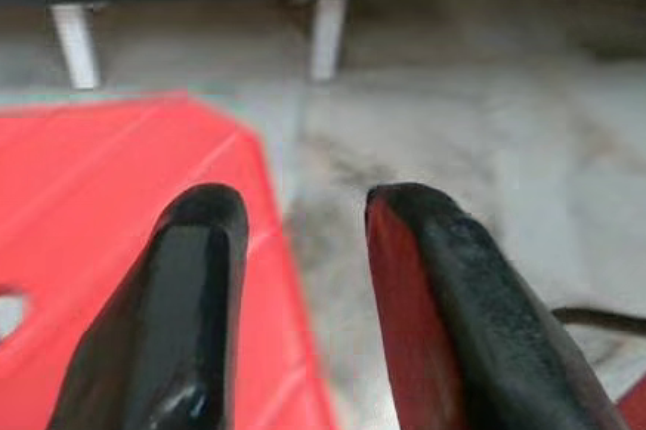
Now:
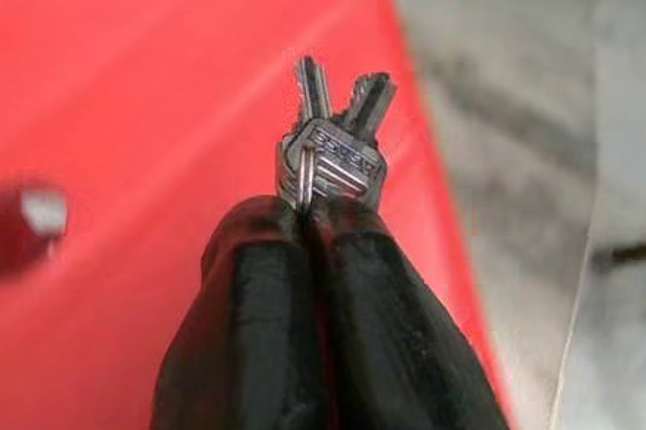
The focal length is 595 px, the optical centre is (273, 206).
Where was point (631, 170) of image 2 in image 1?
[532, 253]
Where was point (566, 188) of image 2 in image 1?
hidden
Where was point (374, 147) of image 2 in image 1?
moved
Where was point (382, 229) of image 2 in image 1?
on the gripper
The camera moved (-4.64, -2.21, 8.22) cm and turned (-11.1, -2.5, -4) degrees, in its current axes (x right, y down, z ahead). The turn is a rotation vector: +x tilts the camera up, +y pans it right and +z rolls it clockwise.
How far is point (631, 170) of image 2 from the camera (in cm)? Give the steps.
In image 1: (532, 253)
Lens distortion: too large to triangulate
Depth: about 72.8 cm
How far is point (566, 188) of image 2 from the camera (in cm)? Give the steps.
In image 1: hidden, so can't triangulate
Depth: about 70.9 cm
